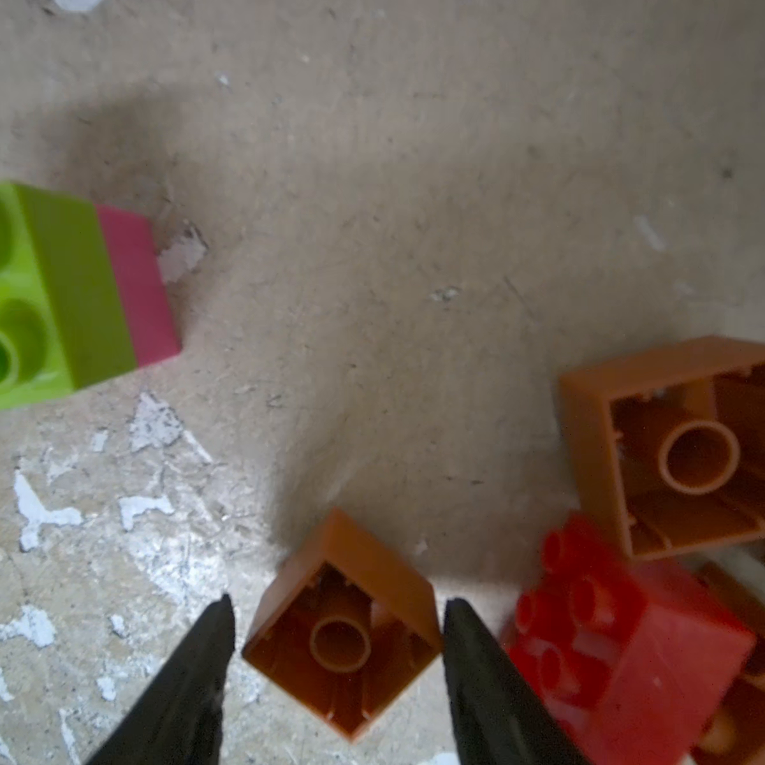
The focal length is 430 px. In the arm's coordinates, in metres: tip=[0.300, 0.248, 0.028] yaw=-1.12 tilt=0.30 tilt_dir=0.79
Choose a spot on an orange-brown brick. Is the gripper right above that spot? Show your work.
Orange-brown brick: pixel (340, 636)
Spot straight below the gripper: (336, 625)
Gap right in the image ~ 0.000 m
Gap up in the image ~ -0.004 m
Image right, in the arm's axes = (cos(yaw), sin(yaw)) = (cos(-1.12), sin(-1.12)) = (0.436, -0.900)
Image up, in the arm's axes = (-sin(yaw), cos(yaw)) = (0.900, 0.436)
Move = gap right * image right + gap up * image up = 0.000 * (0.436, -0.900) + (-0.004) * (0.900, 0.436) = (-0.004, -0.002) m
New position = tip + move = (0.300, 0.248) + (-0.004, -0.002) = (0.296, 0.246) m
Length of the move = sqrt((-0.004)**2 + (-0.002)**2) = 0.004 m
Lined up (within 0.02 m)? 0.004 < 0.02, so yes
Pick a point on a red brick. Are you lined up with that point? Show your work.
Red brick: pixel (625, 641)
Spot straight below the gripper: (336, 625)
Gap right in the image ~ 0.053 m
Gap up in the image ~ 0.010 m, after correcting for the viewing angle (in raw pixels, the point is below the landing spot)
Image right, in the arm's axes = (cos(yaw), sin(yaw)) = (cos(-1.12), sin(-1.12)) = (0.436, -0.900)
Image up, in the arm's axes = (-sin(yaw), cos(yaw)) = (0.900, 0.436)
Move = gap right * image right + gap up * image up = 0.053 * (0.436, -0.900) + 0.010 * (0.900, 0.436) = (0.032, -0.043) m
New position = tip + move = (0.300, 0.248) + (0.032, -0.043) = (0.332, 0.205) m
Length of the move = sqrt(0.032**2 + (-0.043)**2) = 0.054 m
Lined up (within 0.02 m)? 0.054 >= 0.02, so no
